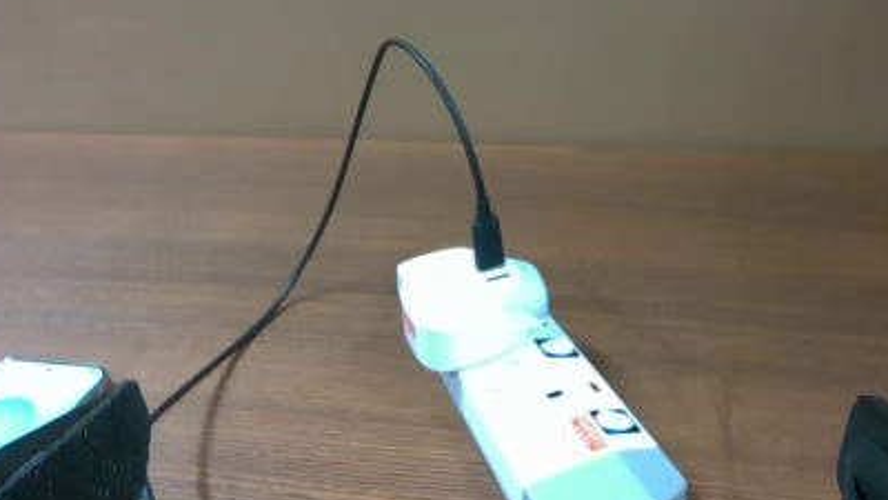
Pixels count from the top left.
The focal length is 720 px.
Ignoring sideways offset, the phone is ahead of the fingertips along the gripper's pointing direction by 205 millimetres.
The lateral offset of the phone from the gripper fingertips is 237 millimetres to the left.
